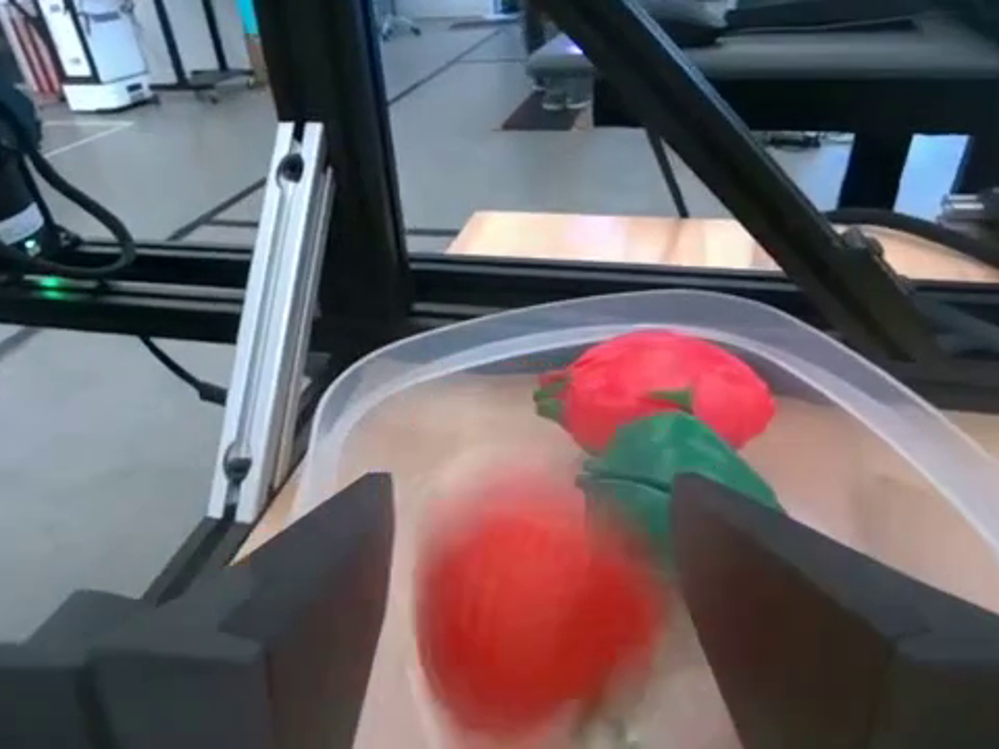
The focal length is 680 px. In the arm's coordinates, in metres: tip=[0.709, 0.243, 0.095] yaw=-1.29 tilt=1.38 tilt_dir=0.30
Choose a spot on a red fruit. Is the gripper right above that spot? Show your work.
Red fruit: pixel (540, 602)
Going straight down, the gripper lands at: (549, 673)
Error right in the picture ≈ -0.001 m
Error up in the picture ≈ 0.010 m
Picture right, in the arm's axes = (cos(yaw), sin(yaw)) = (cos(-1.29), sin(-1.29)) = (0.277, -0.961)
Picture up, in the arm's axes = (-sin(yaw), cos(yaw)) = (0.961, 0.277)
Move = error right · picture right + error up · picture up = -0.001 · (0.277, -0.961) + 0.010 · (0.961, 0.277) = (0.009, 0.004) m
Target = tip + move = (0.709, 0.243) + (0.009, 0.004) = (0.718, 0.247) m
Distance to move = √(0.009² + 0.004²) = 0.010 m
Lined up (within 0.02 m)? 0.010 < 0.02, so yes
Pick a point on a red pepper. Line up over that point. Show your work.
Red pepper: pixel (652, 373)
Going straight down, the gripper lands at: (549, 673)
Error right in the picture ≈ 0.040 m
Error up in the picture ≈ 0.093 m
Picture right, in the arm's axes = (cos(yaw), sin(yaw)) = (cos(-1.29), sin(-1.29)) = (0.277, -0.961)
Picture up, in the arm's axes = (-sin(yaw), cos(yaw)) = (0.961, 0.277)
Move = error right · picture right + error up · picture up = 0.040 · (0.277, -0.961) + 0.093 · (0.961, 0.277) = (0.100, -0.013) m
Target = tip + move = (0.709, 0.243) + (0.100, -0.013) = (0.809, 0.230) m
Distance to move = √(0.100² + (-0.013)²) = 0.101 m
Lined up to begin with (within 0.02 m)? 0.101 ≥ 0.02, so no
